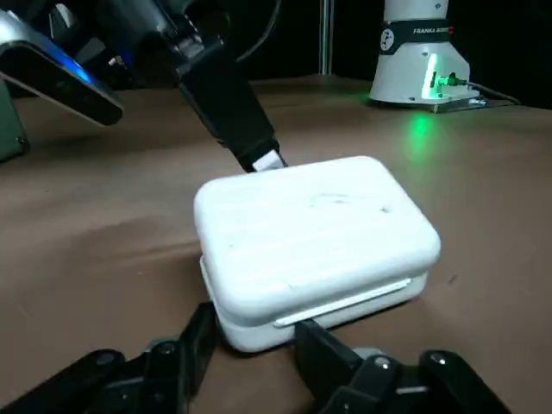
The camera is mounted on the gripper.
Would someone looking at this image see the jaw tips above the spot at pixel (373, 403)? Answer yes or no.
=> yes
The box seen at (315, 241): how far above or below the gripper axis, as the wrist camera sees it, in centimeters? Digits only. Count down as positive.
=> -4
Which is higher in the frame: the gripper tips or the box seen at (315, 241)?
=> the box seen at (315, 241)
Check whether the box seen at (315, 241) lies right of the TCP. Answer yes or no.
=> yes
